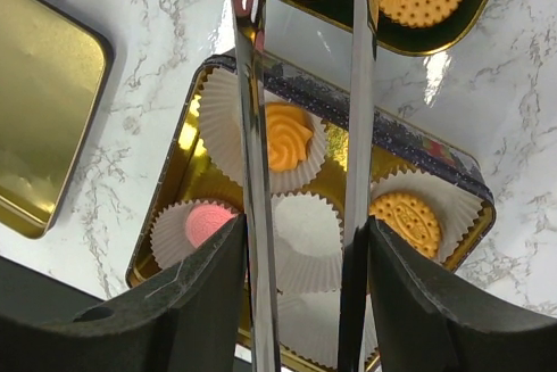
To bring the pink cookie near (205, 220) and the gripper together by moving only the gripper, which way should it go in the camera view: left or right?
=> Left
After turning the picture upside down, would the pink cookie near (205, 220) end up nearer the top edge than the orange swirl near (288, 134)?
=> Yes
